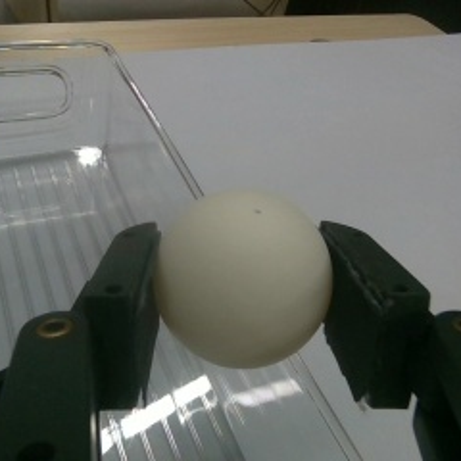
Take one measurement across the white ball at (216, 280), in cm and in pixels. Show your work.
Physical size ≈ 3.5 cm
Endpoints: (154, 280), (331, 280)
Size in the image = 331 - 154 = 177 px
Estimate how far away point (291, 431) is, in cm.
18.2
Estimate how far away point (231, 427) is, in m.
0.178
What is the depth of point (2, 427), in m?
0.050
